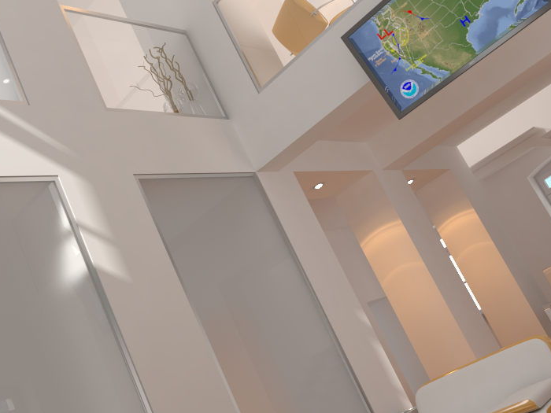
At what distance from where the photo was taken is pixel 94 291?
15.0 ft

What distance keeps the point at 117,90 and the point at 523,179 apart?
7792 mm

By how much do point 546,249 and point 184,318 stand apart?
317 inches

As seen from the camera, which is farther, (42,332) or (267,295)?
(267,295)

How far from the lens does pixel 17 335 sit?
13.1 ft

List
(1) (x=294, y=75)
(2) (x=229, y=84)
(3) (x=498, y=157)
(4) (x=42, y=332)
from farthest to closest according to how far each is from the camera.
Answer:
(3) (x=498, y=157)
(2) (x=229, y=84)
(1) (x=294, y=75)
(4) (x=42, y=332)

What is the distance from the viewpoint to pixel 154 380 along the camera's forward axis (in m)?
4.52

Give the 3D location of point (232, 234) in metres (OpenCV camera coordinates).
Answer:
(-0.37, 0.24, 5.94)

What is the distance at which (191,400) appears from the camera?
15.3 ft

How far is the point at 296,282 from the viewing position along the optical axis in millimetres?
6222

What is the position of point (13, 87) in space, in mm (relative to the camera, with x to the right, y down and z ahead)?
(-1916, -872, 5030)

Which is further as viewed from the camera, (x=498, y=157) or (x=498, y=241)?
(x=498, y=157)

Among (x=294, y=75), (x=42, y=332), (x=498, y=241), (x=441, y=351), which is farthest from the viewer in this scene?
(x=498, y=241)

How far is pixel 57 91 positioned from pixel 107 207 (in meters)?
1.03

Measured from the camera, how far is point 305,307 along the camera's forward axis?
20.1ft

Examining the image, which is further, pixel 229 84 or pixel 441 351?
pixel 441 351

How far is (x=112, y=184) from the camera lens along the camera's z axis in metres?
5.20

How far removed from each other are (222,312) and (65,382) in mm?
1552

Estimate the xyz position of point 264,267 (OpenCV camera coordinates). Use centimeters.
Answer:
(-10, 52, 602)

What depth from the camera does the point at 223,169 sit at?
631cm

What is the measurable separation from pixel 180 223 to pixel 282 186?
62.1 inches

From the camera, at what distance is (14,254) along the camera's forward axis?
14.1 ft

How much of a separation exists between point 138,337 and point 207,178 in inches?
74.8
